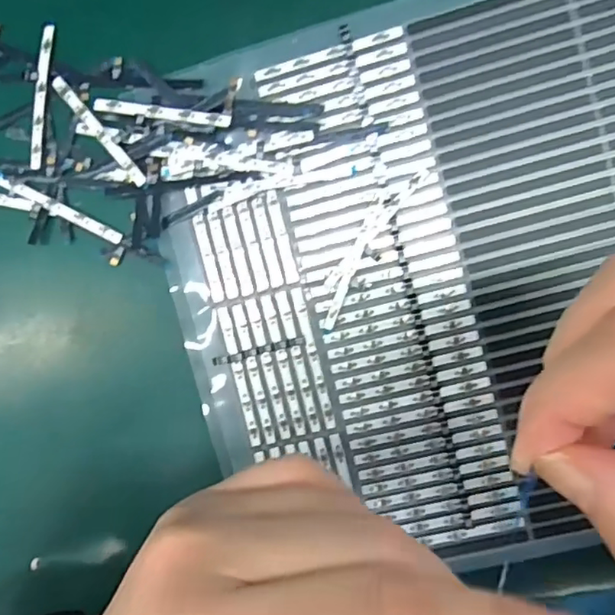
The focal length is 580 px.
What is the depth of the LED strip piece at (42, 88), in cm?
24.5
